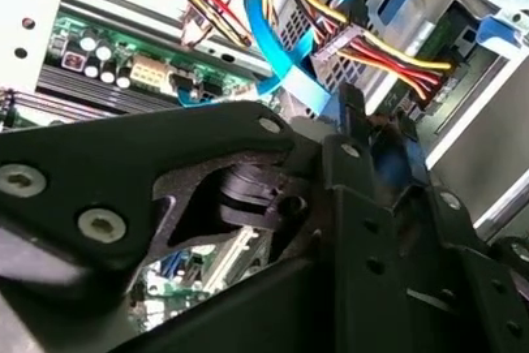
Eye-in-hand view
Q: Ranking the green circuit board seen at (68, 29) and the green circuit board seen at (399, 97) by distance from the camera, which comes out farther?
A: the green circuit board seen at (68, 29)
